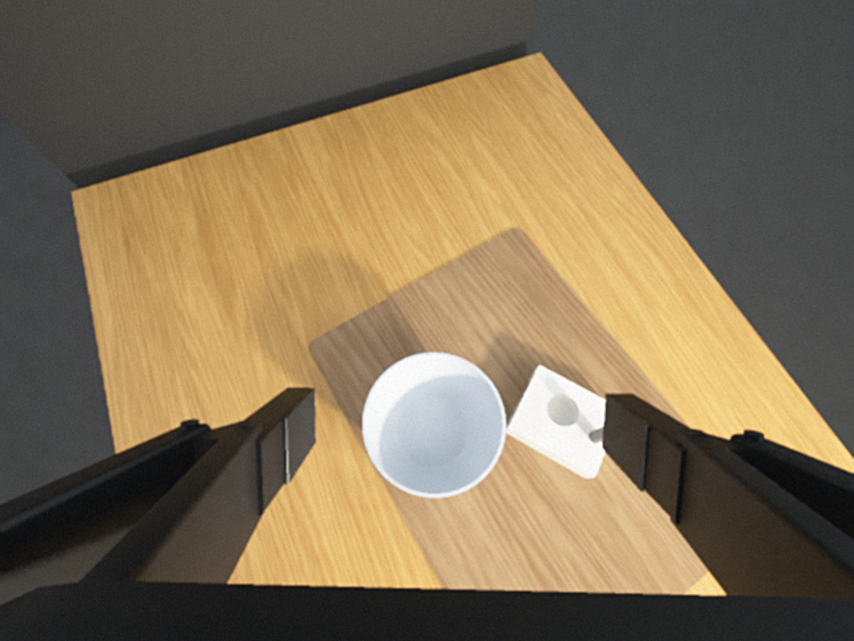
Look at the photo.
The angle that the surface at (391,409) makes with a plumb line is 30°.
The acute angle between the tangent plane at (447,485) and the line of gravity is 22°.
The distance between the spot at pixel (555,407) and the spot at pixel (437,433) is 0.118 m.
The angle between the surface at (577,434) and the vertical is 90°.
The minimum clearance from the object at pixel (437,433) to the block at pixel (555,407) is 0.021 m.
